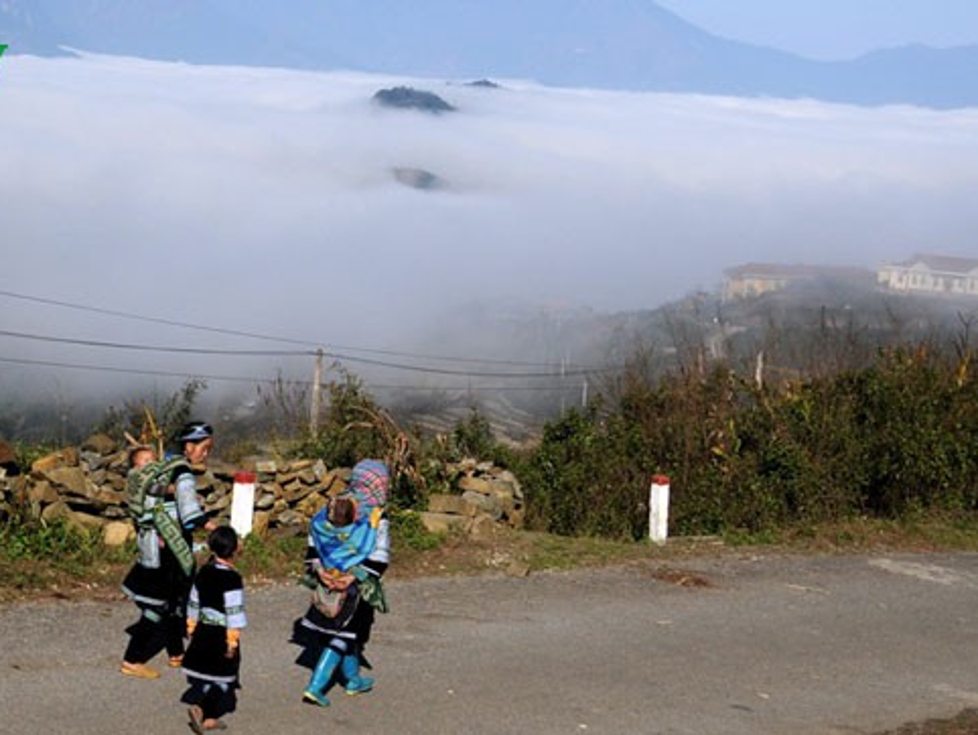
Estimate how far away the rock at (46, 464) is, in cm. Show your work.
Opposite edges: (31, 473), (64, 454)
Actual size ≈ 34.1 cm
Size in pixels = √((64 − 31)² + (473 − 454)²) = 38 px
Focal length ≈ 1590 px
Depth = focal length × actual size ÷ size in pixels = 1590 × 34.1 ÷ 38 = 1426.8 cm
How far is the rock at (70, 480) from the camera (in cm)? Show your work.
Opposite edges: (46, 475), (92, 485)
Actual size ≈ 41.0 cm
Size in pixels = √((92 − 46)² + (485 − 475)²) = 47 px
Depth = focal length × actual size ÷ size in pixels = 1590 × 41.0 ÷ 47 = 1387.0 cm
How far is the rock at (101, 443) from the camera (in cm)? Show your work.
Opposite edges: (84, 440), (116, 448)
Actual size ≈ 31.2 cm
Size in pixels = √((116 − 84)² + (448 − 440)²) = 33 px
Depth = focal length × actual size ÷ size in pixels = 1590 × 31.2 ÷ 33 = 1503.3 cm
